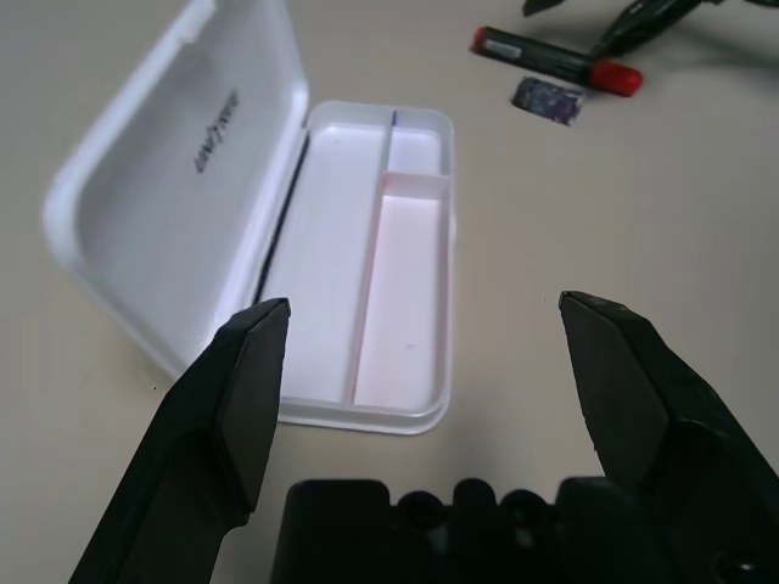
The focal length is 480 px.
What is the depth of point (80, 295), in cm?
20.3
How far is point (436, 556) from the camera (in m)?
0.06
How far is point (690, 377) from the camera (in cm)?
8.2
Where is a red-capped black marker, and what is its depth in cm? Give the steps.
Location: (606, 76)
Edges: (473, 39), (640, 85)
Size in pixels = sqrt((640 - 473)**2 + (85 - 39)**2) = 173 px
Actual size ~ 12.3 cm
Distance from the camera = focal length * actual size / size in pixels = 480 * 12.3 / 173 = 34.1 cm
